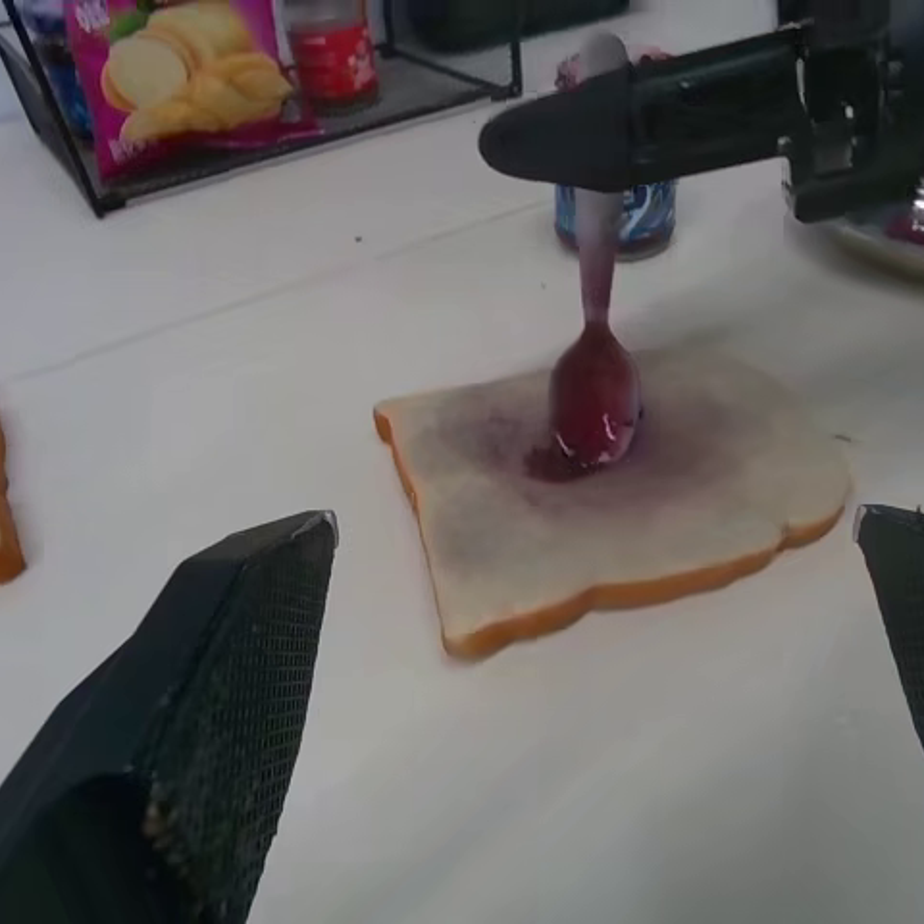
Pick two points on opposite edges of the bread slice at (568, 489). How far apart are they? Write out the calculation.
True span ≈ 12.7 cm
Edges: (421, 533), (810, 417)
Span in the image = √((810 − 421)² + (533 − 417)²) = 406 px
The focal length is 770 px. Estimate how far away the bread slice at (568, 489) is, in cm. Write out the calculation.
Distance = focal length × true span / span in the image = 770 × 12.7 / 406 = 24.1 cm
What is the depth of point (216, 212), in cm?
42.2
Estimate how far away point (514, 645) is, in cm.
20.0
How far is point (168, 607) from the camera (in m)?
0.072
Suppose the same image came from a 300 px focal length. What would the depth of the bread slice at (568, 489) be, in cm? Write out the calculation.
Distance = focal length × true span / span in the image = 300 × 12.7 / 406 = 9.4 cm
